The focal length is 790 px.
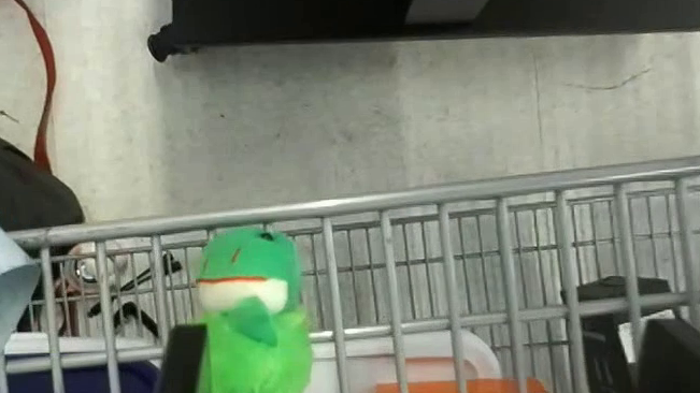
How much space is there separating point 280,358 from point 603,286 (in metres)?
0.662

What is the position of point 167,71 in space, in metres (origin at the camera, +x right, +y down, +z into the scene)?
(-0.233, -0.159, 1.007)

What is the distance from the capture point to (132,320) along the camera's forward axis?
3.196 feet

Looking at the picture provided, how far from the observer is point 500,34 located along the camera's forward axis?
3.058 feet

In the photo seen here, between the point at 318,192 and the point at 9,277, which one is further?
the point at 318,192

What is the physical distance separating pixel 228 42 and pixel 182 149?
6.68 inches

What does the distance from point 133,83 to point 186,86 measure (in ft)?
0.223

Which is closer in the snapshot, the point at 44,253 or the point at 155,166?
the point at 44,253

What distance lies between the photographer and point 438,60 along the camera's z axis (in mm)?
1007

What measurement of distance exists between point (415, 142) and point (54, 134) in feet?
1.515

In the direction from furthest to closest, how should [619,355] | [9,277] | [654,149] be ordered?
1. [654,149]
2. [619,355]
3. [9,277]

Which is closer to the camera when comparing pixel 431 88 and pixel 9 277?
pixel 9 277

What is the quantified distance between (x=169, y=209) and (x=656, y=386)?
2.940 feet

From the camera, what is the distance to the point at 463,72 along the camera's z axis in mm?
1007

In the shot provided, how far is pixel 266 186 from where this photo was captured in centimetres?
100.2

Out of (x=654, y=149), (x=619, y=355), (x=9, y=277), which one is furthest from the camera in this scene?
(x=654, y=149)

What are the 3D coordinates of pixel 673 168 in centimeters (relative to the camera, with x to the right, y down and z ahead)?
(11.8, -1.0, 30.3)

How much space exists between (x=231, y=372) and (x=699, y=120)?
89.2 centimetres

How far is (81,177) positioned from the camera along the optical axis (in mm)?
1003

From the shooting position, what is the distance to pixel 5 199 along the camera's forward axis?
2.980 feet

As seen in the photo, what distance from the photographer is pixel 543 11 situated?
3.034ft

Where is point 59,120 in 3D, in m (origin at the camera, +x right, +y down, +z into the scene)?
(-0.374, -0.098, 1.004)

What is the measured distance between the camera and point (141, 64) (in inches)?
39.62
